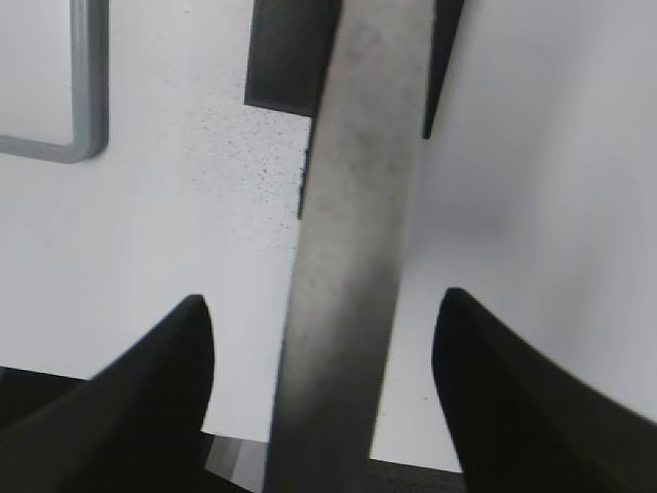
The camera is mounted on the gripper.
Which object has the greater depth, point (603, 455) or point (572, 306)?
Answer: Point (572, 306).
I need to know which of point (49, 449) and point (238, 89) is farther from the camera.
Answer: Point (238, 89).
Please compute the straight-line distance between point (603, 455) and the flat blade located at (354, 237).
Answer: 4.3 centimetres.
How much distance separates the camera from the flat blade located at (354, 237)?
Answer: 7.9 centimetres.
Kindly provide the distance between point (238, 89) and point (383, 202).
Answer: 15.1 centimetres.
Estimate the distance from the camera to point (383, 202).
Answer: 7.9 centimetres.
